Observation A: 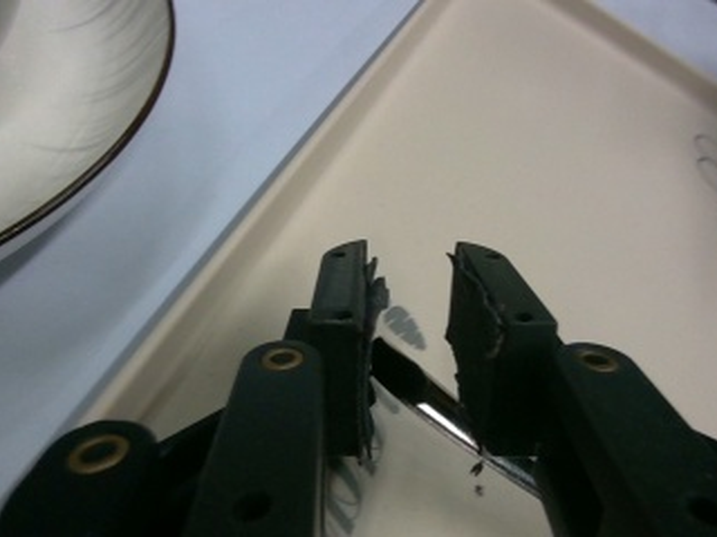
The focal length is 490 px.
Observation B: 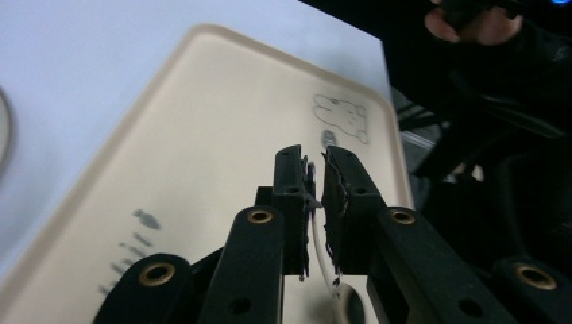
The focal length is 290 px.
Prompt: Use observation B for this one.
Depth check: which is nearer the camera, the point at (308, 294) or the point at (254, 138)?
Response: The point at (308, 294) is closest.

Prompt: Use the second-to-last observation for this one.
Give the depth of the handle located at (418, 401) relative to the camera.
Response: I'd say 10.7 cm.

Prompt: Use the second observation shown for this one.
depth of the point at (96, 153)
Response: It's about 20.1 cm away.

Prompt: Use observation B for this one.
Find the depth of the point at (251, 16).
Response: I'd estimate 41.8 cm.

